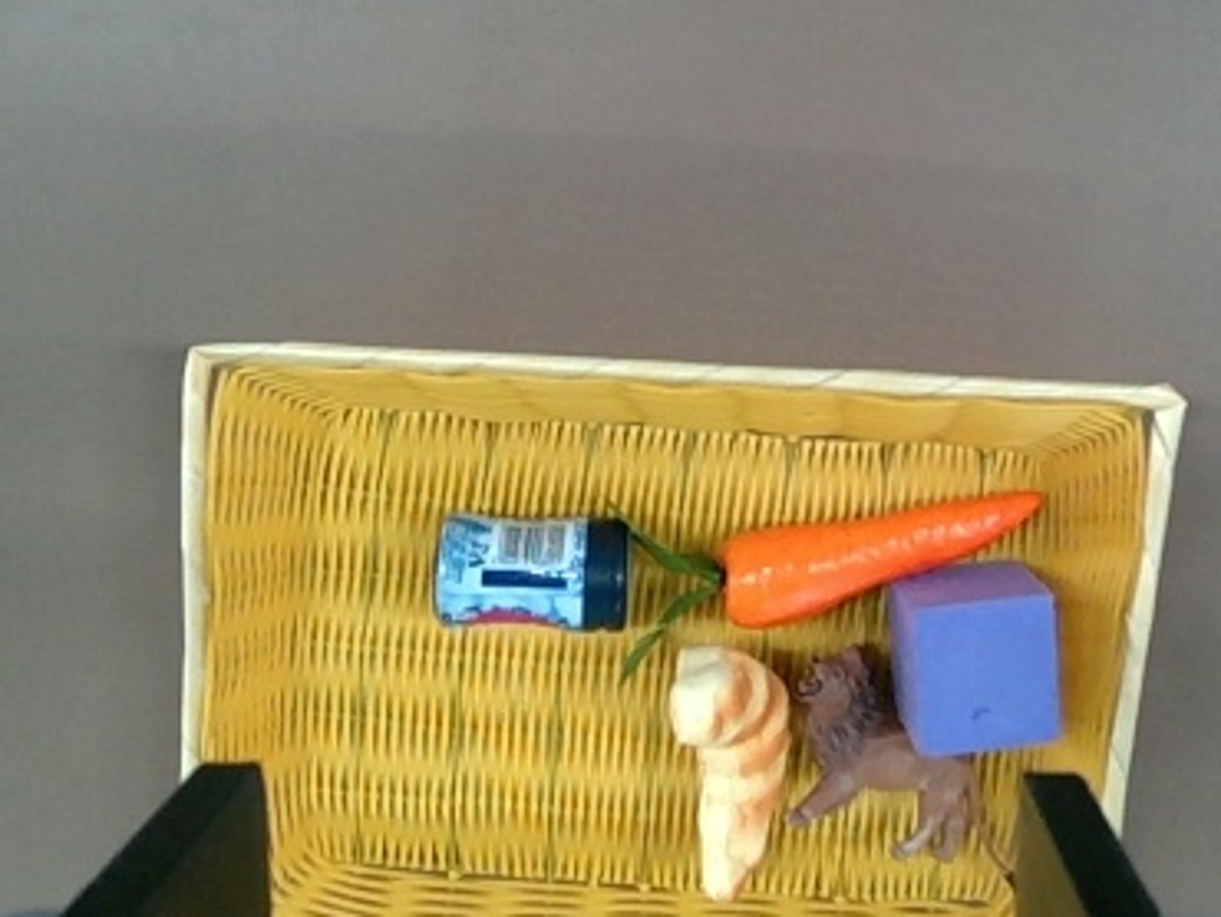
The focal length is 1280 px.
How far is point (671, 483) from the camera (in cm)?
55.8
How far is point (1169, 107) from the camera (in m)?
0.547
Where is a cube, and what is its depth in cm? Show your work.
Position in the image: (978, 691)
Edge pixels: (968, 567), (983, 751)
Apparent size = √((983 − 968)² + (751 − 567)²) = 185 px
Physical size ≈ 7.4 cm
Depth = focal length × physical size / apparent size = 1280 × 7.4 / 185 = 51.2 cm
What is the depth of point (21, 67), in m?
0.536
